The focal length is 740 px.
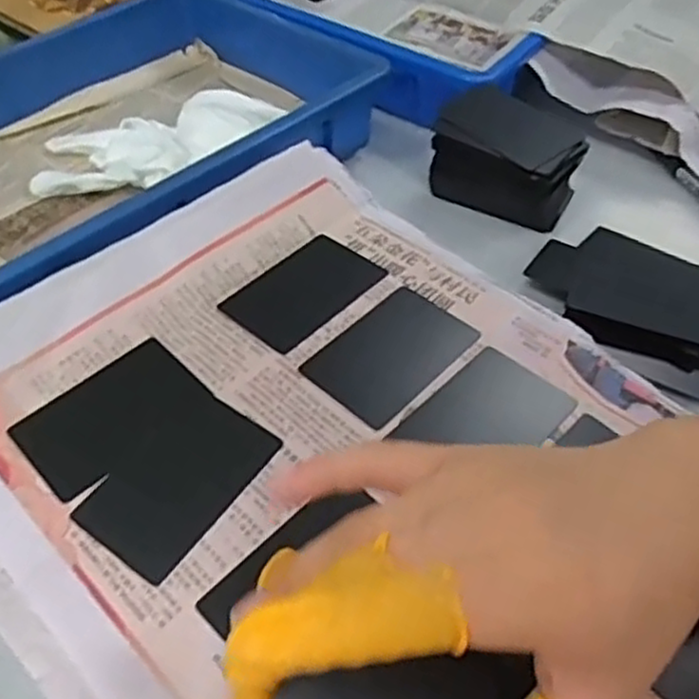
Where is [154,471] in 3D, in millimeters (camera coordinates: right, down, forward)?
(-109, 68, 410)

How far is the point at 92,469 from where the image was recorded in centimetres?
40.3

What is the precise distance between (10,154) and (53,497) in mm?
332

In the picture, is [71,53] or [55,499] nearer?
[55,499]

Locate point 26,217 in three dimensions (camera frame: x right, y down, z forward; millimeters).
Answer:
(-224, -92, 499)

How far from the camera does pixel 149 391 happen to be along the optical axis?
1.353 feet

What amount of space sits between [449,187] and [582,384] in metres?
0.20

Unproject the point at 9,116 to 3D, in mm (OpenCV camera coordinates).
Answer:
(-281, -192, 592)

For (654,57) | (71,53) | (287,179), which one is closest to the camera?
(287,179)

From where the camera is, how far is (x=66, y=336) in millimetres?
367

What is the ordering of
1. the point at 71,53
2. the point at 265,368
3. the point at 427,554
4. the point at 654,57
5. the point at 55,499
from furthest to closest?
the point at 71,53 > the point at 654,57 > the point at 265,368 > the point at 55,499 > the point at 427,554

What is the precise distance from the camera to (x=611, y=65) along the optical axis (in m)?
0.54

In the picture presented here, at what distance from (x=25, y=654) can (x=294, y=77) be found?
443mm

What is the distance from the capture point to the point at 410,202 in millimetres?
513

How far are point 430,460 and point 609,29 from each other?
1.459 feet

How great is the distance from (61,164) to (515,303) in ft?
1.15

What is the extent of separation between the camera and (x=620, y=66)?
1.773ft

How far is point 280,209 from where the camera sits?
17.15 inches

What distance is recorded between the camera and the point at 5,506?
31.9 cm

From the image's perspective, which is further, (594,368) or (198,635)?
(594,368)

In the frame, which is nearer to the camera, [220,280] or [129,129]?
[220,280]

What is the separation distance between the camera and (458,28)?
683 mm

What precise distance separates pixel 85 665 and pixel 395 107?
1.481 feet
